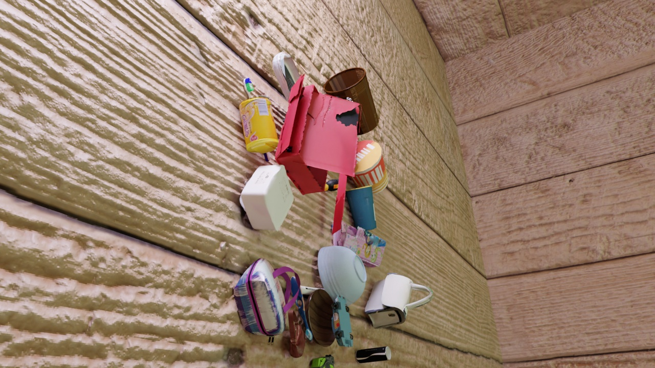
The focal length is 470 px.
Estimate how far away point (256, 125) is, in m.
1.002
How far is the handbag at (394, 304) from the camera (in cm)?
125.3
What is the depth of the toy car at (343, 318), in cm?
101.2
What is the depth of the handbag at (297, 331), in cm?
87.5
